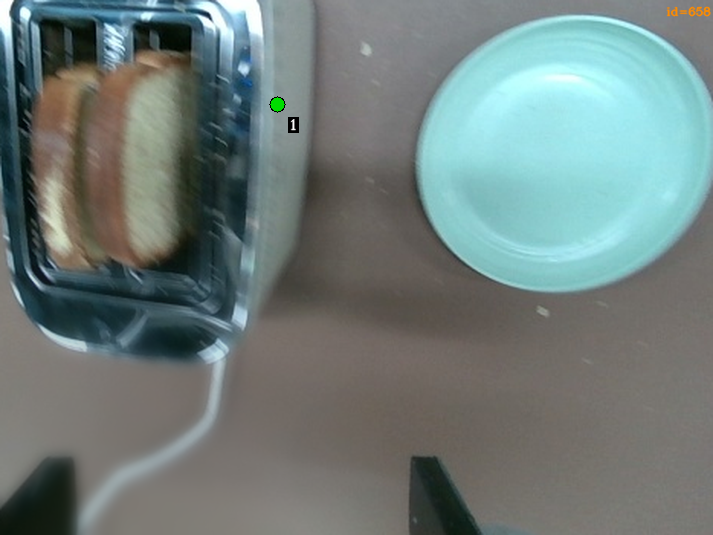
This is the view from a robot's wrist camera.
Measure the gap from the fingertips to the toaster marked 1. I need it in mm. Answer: 217 millimeters
